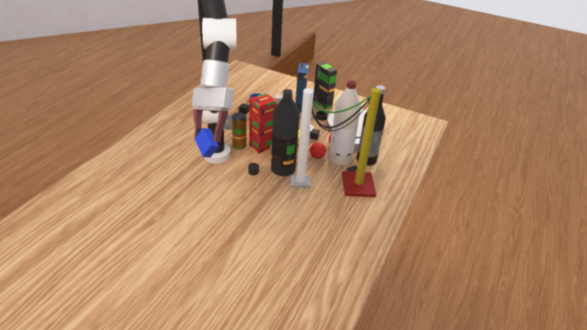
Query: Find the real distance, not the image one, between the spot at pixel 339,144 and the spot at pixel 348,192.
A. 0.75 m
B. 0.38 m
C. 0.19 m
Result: C.
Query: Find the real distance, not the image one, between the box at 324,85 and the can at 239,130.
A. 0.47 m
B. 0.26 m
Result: A.
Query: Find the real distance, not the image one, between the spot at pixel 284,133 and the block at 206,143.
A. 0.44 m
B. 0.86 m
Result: A.
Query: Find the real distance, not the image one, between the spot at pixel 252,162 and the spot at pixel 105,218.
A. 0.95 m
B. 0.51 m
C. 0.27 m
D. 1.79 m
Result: B.
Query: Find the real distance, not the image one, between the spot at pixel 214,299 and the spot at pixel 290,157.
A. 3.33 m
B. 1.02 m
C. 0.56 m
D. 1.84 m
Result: C.
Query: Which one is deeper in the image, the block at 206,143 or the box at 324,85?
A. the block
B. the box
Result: B.
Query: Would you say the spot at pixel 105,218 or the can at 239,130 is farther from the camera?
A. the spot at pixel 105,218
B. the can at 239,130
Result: B.
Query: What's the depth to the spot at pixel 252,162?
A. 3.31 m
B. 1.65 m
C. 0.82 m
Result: B.
